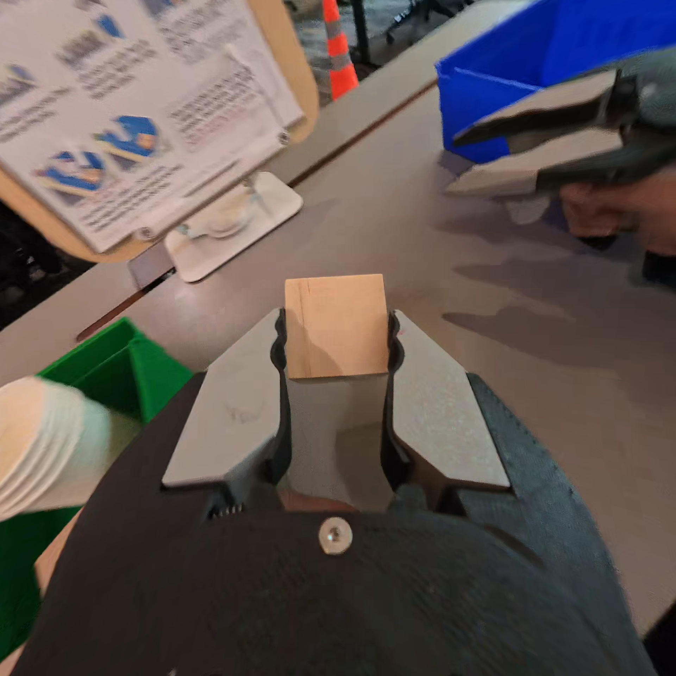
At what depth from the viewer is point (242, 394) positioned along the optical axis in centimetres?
8.4

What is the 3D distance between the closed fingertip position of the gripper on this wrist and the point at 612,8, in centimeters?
59.0

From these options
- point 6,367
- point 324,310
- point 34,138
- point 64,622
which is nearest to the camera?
point 64,622

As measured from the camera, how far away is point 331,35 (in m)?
1.44

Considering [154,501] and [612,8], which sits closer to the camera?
[154,501]

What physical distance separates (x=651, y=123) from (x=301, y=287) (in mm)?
214

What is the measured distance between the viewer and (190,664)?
0.04 meters

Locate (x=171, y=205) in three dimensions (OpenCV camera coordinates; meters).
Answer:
(-0.188, -0.150, 0.320)

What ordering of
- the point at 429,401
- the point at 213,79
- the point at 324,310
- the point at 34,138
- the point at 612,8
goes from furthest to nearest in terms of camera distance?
the point at 612,8, the point at 213,79, the point at 34,138, the point at 324,310, the point at 429,401

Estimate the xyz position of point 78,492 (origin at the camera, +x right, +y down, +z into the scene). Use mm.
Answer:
(-195, 116, 213)

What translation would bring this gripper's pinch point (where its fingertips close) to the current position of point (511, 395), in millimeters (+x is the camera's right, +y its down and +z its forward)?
(148, 63, 89)

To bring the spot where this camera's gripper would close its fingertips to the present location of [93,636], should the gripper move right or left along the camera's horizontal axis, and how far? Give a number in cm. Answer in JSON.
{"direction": "left", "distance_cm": 3.4}

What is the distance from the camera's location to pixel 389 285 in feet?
1.09

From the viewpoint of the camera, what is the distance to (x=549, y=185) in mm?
186

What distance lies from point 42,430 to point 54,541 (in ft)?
0.40

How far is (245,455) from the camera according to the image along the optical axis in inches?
2.63

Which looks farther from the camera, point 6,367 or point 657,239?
point 6,367

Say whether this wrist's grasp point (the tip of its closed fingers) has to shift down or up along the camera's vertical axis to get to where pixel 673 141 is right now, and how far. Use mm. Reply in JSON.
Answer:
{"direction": "up", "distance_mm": 90}

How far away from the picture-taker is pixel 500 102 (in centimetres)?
30.5

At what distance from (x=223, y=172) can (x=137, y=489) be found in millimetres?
363

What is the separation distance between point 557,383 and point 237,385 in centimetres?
26.1

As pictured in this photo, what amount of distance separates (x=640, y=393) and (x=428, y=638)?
283 millimetres

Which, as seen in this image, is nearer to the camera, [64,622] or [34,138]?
[64,622]

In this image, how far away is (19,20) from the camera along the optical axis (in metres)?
0.23

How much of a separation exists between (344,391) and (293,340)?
158 mm

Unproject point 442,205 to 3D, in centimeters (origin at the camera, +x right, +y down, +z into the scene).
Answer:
(13.6, -17.3, 37.0)

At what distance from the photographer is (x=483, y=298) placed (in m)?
0.29
